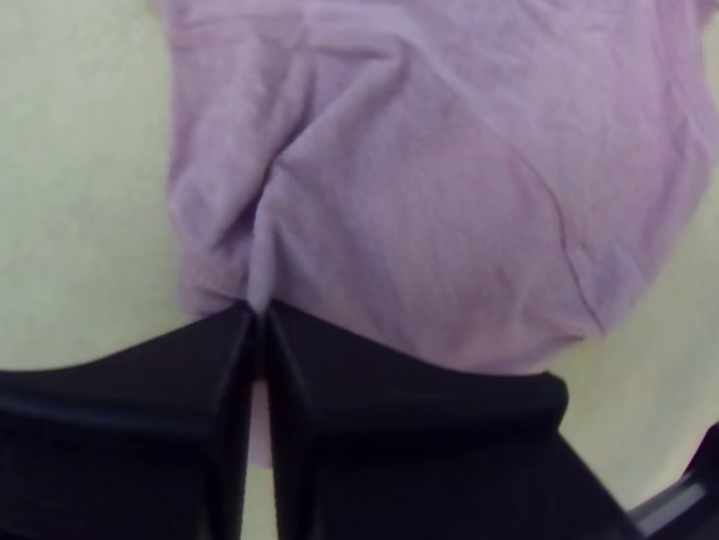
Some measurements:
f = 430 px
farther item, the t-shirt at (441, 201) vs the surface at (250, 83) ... the t-shirt at (441, 201)
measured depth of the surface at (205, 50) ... 10.8 cm
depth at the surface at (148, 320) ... 12.8 cm
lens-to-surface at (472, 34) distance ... 12.3 cm
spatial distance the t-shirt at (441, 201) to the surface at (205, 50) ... 8.5 cm
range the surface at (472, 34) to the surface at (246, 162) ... 8.5 cm
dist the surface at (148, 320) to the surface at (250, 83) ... 8.2 cm
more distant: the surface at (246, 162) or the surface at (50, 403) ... the surface at (246, 162)
